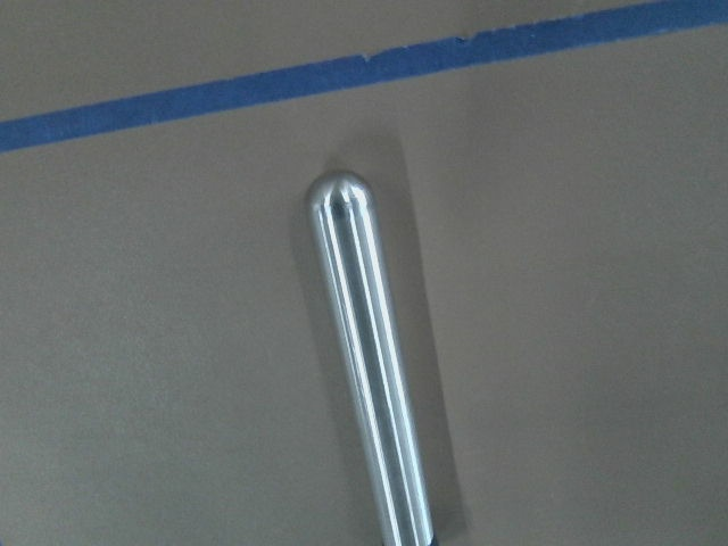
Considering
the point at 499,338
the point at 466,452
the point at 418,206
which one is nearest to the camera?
the point at 418,206

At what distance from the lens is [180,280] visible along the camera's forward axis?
8.24 inches

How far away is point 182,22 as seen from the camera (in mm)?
169

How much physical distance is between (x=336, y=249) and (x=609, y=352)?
12.5cm

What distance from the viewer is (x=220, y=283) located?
0.210 m

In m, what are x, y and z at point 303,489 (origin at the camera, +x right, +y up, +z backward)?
(-0.030, -0.105, -0.259)

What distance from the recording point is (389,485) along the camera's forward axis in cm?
23.0

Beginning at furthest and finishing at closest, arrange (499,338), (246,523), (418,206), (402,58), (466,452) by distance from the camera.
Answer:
(246,523) → (466,452) → (499,338) → (418,206) → (402,58)

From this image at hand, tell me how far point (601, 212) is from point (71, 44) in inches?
7.56

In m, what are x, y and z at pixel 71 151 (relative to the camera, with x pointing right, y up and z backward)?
(-0.104, 0.044, -0.187)

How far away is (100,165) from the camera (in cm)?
18.9

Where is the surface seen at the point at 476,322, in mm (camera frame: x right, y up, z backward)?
(46, -19, -216)

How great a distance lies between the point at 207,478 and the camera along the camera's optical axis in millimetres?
257

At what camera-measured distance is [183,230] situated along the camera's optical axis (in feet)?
0.655

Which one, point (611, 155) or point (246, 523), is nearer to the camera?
point (611, 155)

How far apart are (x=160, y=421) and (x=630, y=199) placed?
0.714ft

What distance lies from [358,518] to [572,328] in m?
0.143

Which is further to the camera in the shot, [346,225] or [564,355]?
[564,355]

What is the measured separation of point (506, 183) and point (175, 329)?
144 millimetres

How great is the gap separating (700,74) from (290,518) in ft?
0.849

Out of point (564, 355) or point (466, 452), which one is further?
point (466, 452)

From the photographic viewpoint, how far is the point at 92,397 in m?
0.235

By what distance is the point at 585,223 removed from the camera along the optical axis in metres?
0.198
